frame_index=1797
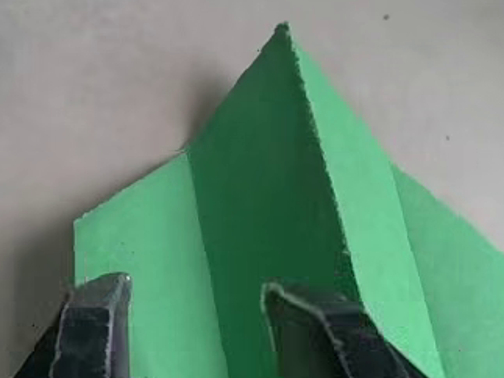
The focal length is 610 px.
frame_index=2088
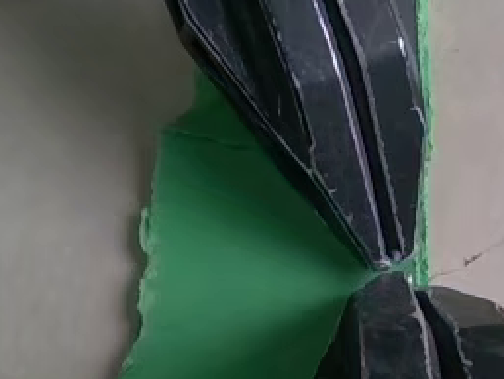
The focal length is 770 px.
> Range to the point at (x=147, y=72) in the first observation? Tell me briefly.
It's roughly 197 millimetres from the lens.
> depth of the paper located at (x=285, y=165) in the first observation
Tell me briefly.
Depth: 141 millimetres.
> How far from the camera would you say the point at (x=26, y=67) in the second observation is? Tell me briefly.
About 127 millimetres from the camera.
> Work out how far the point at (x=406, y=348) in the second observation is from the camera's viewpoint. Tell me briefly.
Looks like 78 millimetres.
